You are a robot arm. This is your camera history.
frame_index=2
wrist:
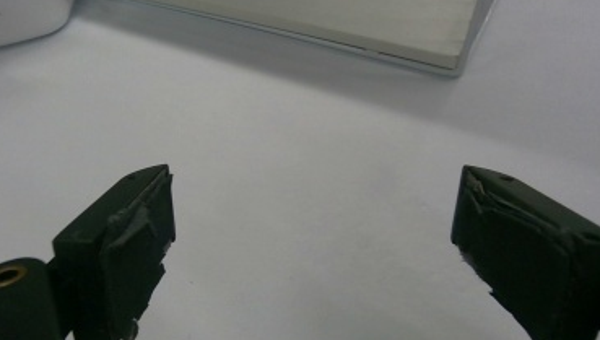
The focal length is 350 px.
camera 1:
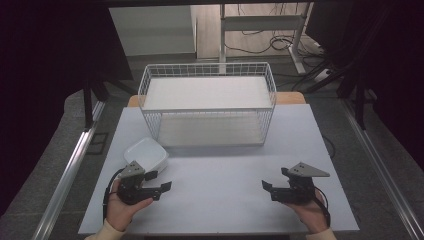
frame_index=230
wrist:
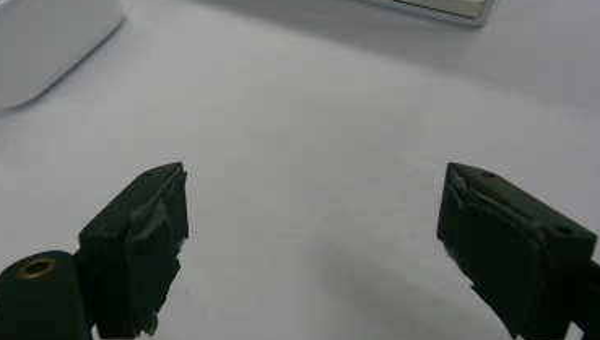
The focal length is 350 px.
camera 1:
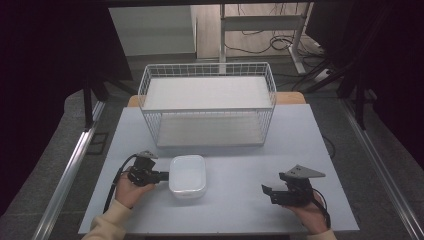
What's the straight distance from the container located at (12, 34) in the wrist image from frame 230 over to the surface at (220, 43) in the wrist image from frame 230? 117 millimetres
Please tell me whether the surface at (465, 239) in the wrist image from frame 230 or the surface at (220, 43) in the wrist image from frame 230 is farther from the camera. The surface at (220, 43) in the wrist image from frame 230
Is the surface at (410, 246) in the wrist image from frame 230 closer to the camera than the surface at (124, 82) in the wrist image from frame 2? Yes
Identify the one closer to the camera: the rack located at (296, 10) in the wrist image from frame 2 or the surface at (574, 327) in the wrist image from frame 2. The surface at (574, 327) in the wrist image from frame 2
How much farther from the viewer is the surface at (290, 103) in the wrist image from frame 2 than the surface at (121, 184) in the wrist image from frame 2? 152 millimetres
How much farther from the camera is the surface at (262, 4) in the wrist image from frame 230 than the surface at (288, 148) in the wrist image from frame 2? 35 millimetres
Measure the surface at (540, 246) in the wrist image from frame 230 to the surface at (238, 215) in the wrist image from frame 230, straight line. 120 millimetres
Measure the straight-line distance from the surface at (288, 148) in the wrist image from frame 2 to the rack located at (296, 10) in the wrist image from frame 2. 133 millimetres
